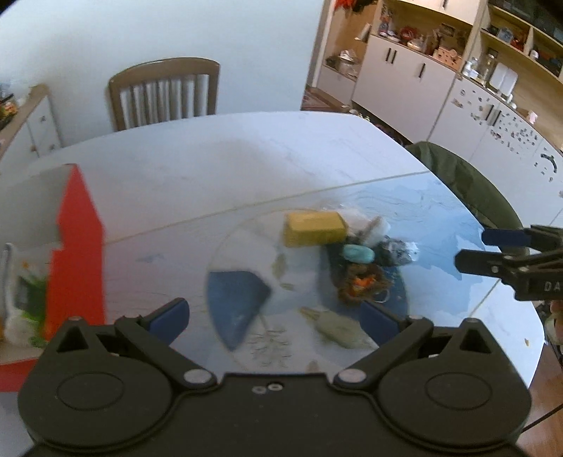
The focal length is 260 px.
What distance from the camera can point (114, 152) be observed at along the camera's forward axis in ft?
1.322

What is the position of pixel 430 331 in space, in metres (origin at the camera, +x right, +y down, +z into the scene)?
(0.057, 0.034, 0.081)

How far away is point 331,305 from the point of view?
28.3 centimetres

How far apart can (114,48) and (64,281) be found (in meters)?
1.068

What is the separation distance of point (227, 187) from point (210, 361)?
24.8 centimetres

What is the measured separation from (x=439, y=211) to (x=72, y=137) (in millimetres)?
1368

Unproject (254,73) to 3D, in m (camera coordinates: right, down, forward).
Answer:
(-0.108, -0.806, 1.087)

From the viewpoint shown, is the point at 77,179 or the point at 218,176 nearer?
the point at 77,179

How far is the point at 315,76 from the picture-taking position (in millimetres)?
2692

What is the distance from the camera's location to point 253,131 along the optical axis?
19.68 inches

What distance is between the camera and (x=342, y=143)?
0.530m

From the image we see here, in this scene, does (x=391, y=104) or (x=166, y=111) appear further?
(x=391, y=104)

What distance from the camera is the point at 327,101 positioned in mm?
2657

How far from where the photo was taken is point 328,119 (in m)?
0.602

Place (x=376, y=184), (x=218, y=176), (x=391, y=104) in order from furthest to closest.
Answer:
(x=391, y=104)
(x=376, y=184)
(x=218, y=176)

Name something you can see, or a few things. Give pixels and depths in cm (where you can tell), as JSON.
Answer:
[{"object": "red-sided open cardboard box", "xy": [76, 246], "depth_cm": 19.4}, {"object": "round glass plate", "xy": [243, 243]}, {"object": "white-green printed bag", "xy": [25, 292]}]

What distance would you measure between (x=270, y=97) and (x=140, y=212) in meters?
1.162

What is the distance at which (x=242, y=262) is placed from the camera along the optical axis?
30.3 centimetres
